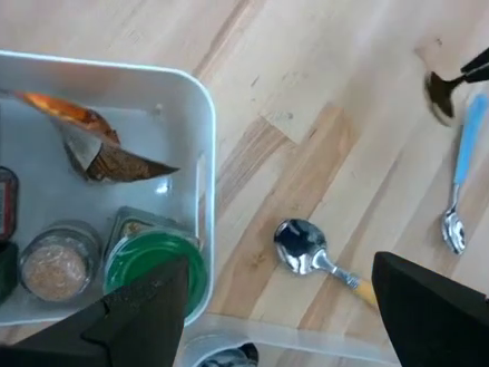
In an unaltered print of this photo, which half, right or left, should you tell a friend to check for the green lid?
left

In a right-to-left scan of the image, is the green lid met before or after the midpoint?
after

